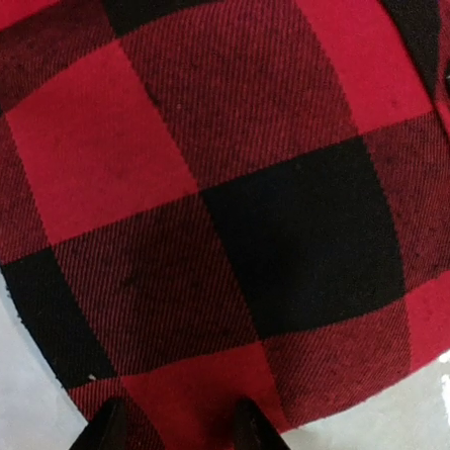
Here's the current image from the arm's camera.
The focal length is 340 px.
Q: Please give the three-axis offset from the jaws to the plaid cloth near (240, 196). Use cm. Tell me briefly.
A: The plaid cloth near (240, 196) is 2 cm right, 6 cm up and 2 cm forward.
